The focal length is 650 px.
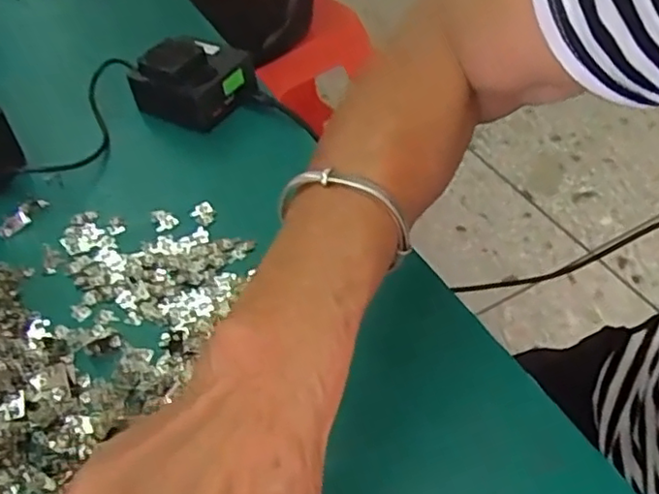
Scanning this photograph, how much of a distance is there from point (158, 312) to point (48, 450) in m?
0.096

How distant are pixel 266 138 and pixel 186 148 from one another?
2.51 inches

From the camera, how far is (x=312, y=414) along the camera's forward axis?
22.0cm

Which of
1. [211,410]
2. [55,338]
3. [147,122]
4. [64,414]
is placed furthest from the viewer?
[147,122]

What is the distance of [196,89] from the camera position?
1.599 feet

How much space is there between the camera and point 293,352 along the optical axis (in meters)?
0.228

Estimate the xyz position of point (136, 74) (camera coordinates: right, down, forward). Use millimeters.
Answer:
(-149, -134, 502)

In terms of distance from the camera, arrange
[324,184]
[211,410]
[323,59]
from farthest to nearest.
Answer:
[323,59]
[324,184]
[211,410]

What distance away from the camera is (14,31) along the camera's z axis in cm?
70.0

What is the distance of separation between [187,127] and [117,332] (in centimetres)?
19.6

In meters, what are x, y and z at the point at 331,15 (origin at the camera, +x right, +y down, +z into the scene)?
(0.004, -0.416, 1.165)

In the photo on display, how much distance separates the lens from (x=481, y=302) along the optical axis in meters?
1.258

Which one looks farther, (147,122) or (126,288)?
(147,122)

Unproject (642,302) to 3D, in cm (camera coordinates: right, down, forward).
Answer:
(61.4, 11.0, 127.8)

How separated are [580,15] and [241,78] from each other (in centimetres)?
31.1

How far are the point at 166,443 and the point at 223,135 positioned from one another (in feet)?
1.121

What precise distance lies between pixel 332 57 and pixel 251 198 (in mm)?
640

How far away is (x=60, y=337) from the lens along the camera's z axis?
379 mm

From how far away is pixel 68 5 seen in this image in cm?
68.4

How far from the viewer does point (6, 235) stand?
1.441ft

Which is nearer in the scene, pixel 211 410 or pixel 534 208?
pixel 211 410

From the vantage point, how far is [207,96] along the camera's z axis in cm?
49.3

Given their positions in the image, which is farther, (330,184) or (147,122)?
(147,122)
